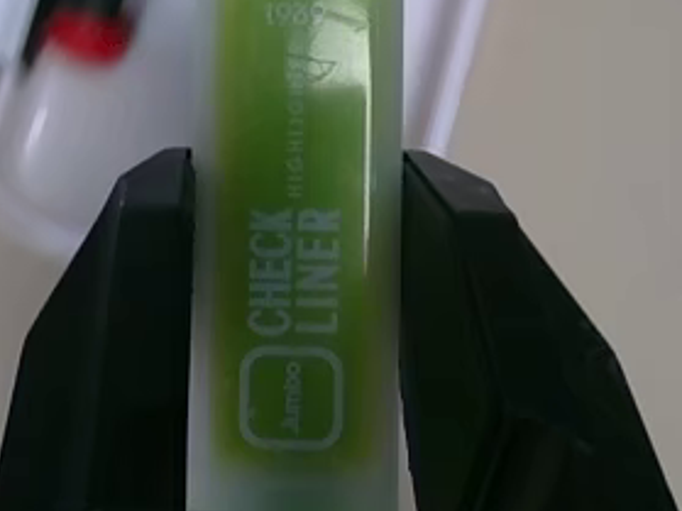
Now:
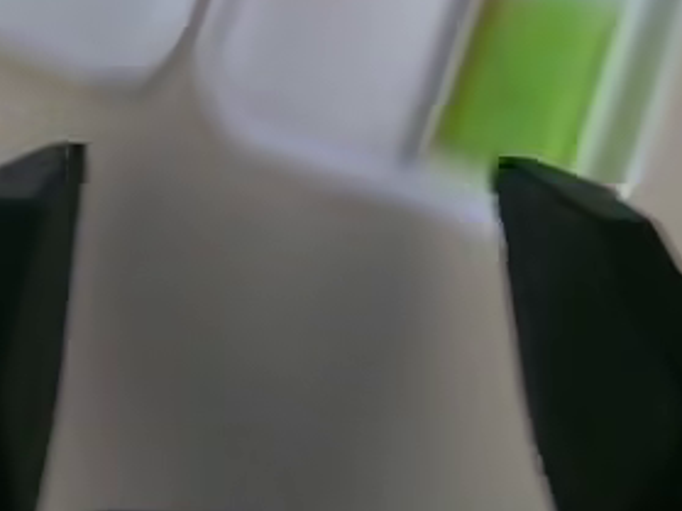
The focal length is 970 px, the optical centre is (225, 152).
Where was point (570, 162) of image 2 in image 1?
hidden
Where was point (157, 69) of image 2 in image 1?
out of view
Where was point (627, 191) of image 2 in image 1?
hidden
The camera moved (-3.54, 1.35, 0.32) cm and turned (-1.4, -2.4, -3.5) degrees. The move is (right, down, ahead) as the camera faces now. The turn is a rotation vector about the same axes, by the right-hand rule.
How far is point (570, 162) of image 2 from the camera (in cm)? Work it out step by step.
Match in image 1: hidden, so can't triangulate
Depth ≈ 18.3 cm
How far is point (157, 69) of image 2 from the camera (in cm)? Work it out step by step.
Match in image 1: out of view, so can't triangulate
Depth ≈ 19.0 cm
